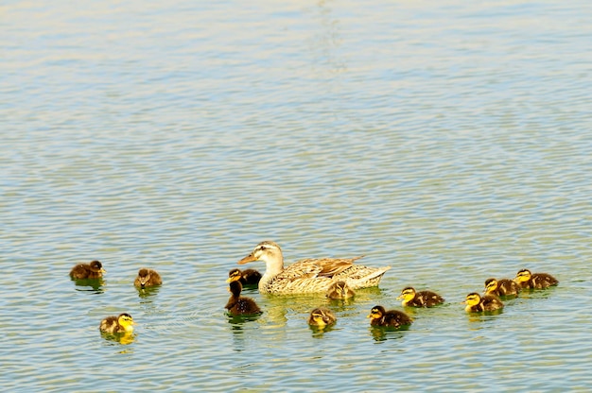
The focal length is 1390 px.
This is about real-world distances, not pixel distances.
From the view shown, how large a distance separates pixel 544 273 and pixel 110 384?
616cm

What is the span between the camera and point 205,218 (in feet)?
78.2

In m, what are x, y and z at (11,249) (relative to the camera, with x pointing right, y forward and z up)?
(-4.64, 22.73, -0.87)

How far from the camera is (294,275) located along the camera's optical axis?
20375 millimetres

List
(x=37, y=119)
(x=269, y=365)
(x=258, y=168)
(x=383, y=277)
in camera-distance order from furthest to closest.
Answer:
1. (x=37, y=119)
2. (x=258, y=168)
3. (x=383, y=277)
4. (x=269, y=365)

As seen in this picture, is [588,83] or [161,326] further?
[588,83]

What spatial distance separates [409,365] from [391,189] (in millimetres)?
8620

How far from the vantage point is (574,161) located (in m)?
25.7

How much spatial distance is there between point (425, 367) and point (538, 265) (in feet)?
14.1

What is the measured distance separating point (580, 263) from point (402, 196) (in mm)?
5013

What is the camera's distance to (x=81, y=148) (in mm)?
29453

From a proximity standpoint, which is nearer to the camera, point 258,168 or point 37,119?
point 258,168

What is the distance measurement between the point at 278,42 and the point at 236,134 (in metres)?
9.66

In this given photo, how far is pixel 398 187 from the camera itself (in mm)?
24938

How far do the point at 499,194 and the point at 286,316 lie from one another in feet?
20.6

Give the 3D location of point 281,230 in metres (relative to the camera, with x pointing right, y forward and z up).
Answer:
(-0.24, 22.92, -0.55)

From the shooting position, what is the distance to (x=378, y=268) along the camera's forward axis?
1988cm

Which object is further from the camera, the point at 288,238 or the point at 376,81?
the point at 376,81

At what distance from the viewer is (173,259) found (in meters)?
21.7

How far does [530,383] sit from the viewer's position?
15.8 metres

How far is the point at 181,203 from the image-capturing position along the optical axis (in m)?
24.9

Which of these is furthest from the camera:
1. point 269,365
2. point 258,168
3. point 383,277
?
point 258,168

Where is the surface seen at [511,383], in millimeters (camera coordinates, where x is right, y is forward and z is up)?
(2439, 15781, -2117)
